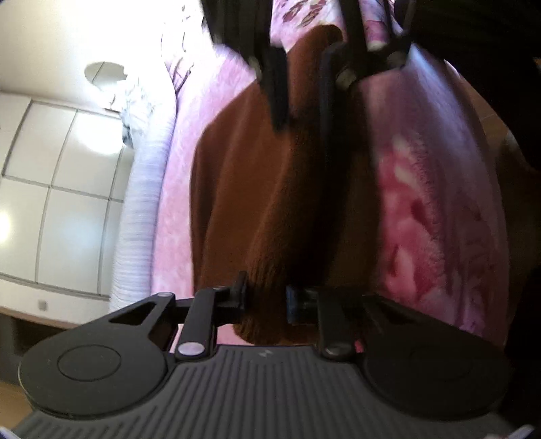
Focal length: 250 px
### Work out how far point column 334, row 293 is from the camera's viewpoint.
9.3 centimetres

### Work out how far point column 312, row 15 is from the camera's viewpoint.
21.5 centimetres

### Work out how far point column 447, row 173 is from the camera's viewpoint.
9.9 centimetres

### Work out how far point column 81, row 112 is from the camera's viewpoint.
161.7 centimetres

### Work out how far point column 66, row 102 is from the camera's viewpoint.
156.0 centimetres

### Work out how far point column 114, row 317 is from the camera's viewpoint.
6.9 centimetres

